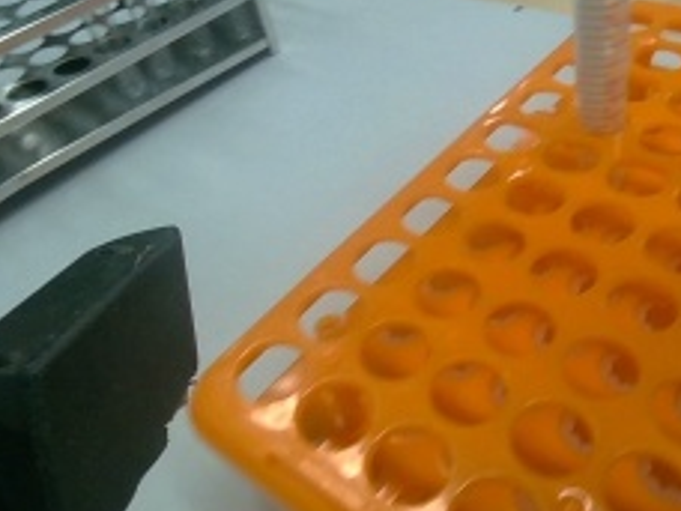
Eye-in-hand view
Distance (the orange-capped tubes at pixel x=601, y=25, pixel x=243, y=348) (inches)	5
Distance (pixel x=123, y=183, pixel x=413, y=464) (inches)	9
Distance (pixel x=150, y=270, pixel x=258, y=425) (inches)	3
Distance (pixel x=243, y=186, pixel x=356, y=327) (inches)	6
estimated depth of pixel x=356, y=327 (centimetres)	17
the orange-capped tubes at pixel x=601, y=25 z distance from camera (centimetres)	18
